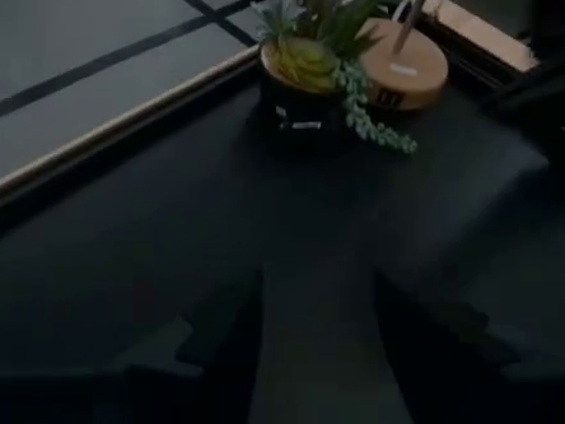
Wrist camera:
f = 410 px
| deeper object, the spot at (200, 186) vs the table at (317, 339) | The spot at (200, 186) |
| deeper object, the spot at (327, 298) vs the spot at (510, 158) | The spot at (510, 158) |
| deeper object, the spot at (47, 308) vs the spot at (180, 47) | The spot at (180, 47) |
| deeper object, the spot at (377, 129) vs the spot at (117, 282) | The spot at (377, 129) |
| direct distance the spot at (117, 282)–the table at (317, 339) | 16.5 cm |
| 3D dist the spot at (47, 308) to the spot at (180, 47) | 169.3 cm |
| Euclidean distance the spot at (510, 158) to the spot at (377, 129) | 17.7 cm |
